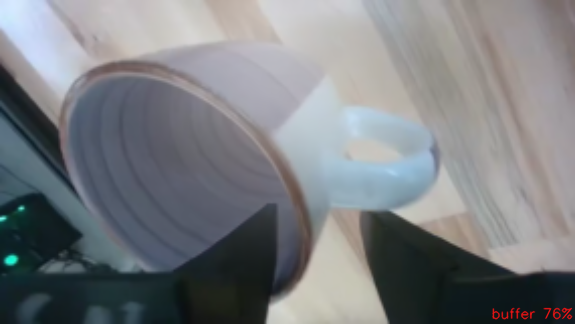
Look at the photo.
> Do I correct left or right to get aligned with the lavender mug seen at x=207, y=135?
left
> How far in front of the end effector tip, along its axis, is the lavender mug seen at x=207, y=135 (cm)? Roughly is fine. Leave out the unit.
4
